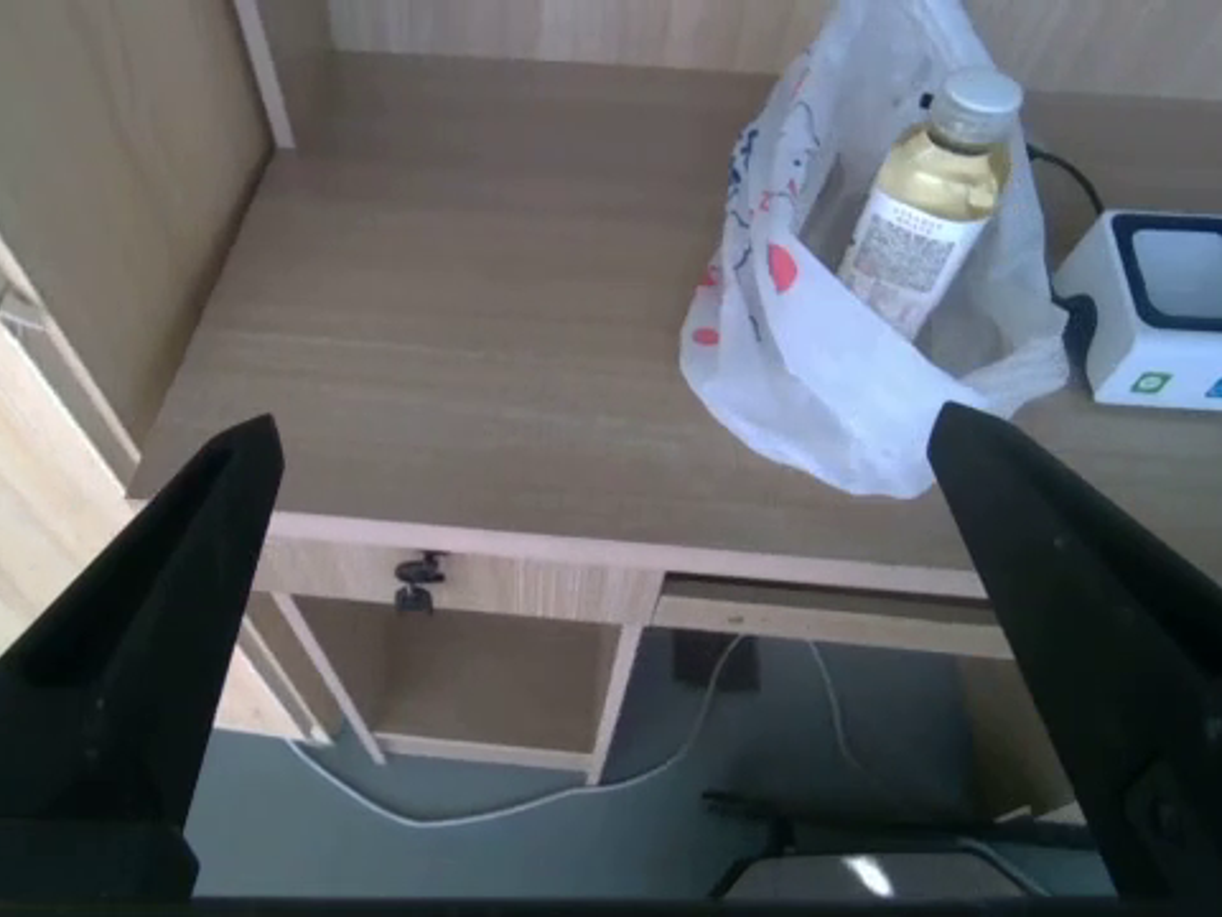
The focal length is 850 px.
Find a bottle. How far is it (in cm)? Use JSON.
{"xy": [945, 169], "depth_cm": 41.5}
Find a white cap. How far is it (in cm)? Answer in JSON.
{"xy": [978, 98], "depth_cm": 39.3}
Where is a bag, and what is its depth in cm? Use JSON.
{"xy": [805, 373], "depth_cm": 44.5}
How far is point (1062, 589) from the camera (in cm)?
9.7
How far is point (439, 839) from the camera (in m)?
1.020
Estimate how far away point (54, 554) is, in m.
0.644
